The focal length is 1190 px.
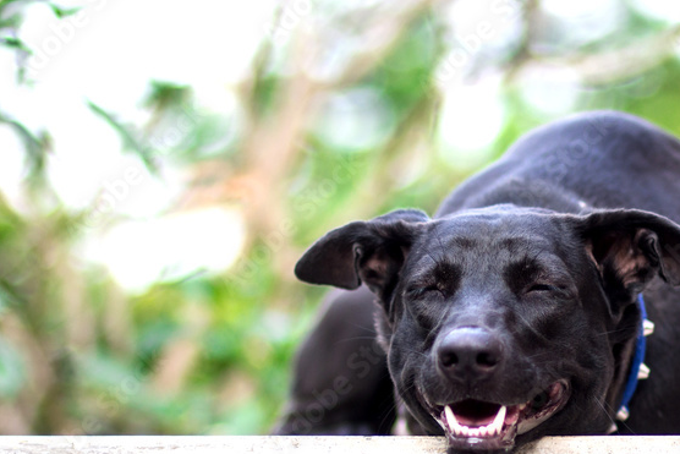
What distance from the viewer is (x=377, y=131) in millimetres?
9502

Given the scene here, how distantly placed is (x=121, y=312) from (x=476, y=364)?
321cm

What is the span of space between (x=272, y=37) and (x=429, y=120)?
3.84ft

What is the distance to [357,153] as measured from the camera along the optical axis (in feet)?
27.1

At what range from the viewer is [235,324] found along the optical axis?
526 cm

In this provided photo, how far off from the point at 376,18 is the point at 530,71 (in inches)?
43.5

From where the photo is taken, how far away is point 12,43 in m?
3.81

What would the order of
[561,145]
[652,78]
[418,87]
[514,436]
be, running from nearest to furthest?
[514,436] → [561,145] → [418,87] → [652,78]

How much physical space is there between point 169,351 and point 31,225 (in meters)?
0.98

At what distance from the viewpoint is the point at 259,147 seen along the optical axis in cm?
605

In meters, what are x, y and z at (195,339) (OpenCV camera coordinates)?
(-0.64, 0.50, 5.30)

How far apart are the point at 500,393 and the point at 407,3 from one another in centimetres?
459

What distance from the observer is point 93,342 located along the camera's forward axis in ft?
16.9

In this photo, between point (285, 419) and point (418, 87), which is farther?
point (418, 87)

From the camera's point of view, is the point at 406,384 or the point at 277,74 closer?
the point at 406,384

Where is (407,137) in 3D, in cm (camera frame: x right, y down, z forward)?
(38, -50, 670)

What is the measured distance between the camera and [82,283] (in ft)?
16.9

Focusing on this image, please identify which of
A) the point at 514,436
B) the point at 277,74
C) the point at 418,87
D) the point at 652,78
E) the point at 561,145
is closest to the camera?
the point at 514,436

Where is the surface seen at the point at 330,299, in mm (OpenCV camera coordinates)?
(-28, 225, 3727)

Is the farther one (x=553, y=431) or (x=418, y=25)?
(x=418, y=25)

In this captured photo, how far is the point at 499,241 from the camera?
259 centimetres

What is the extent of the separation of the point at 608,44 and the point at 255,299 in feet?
13.8

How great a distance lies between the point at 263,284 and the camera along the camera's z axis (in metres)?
5.76
